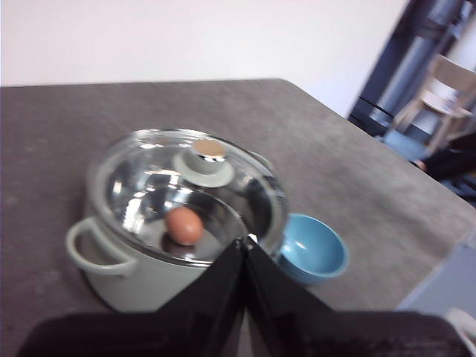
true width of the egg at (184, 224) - 5.3 cm
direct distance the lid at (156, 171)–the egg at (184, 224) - 9.1 cm
